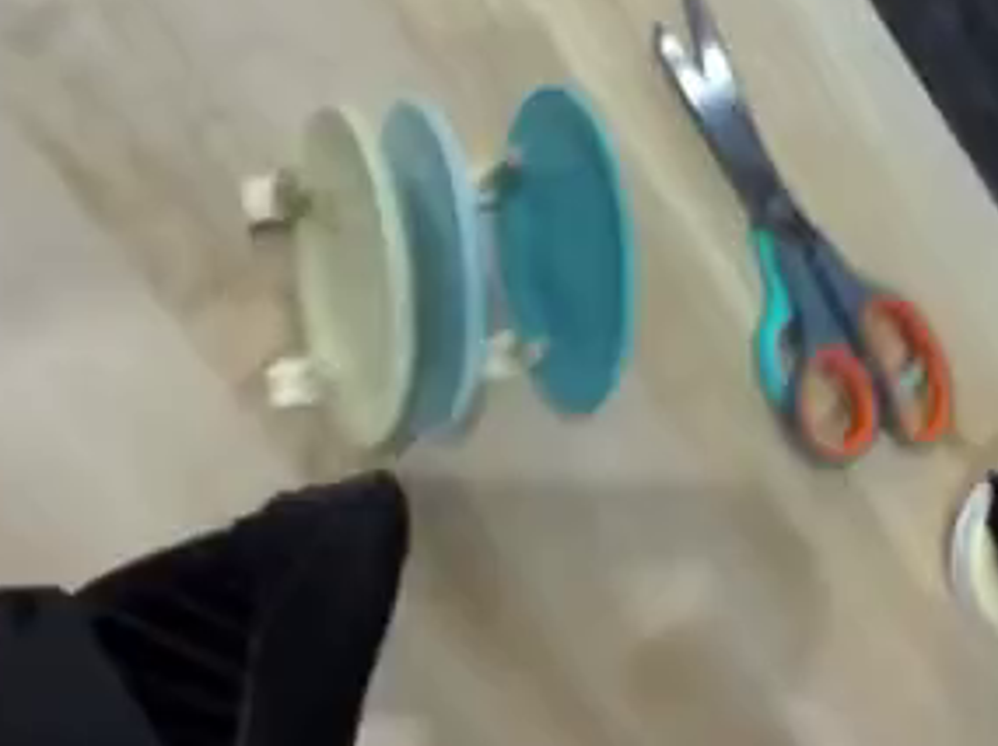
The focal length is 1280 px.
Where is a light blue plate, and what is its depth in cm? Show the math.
Position in the image: (562, 201)
Opposite edges: (563, 89), (563, 411)
Apparent span = 411 - 89 = 322 px
Actual span ≈ 12.0 cm
Distance from the camera = focal length * actual span / apparent span = 1280 * 12.0 / 322 = 47.7 cm
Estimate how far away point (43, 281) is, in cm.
45.5
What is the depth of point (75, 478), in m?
0.459
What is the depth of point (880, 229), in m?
0.566
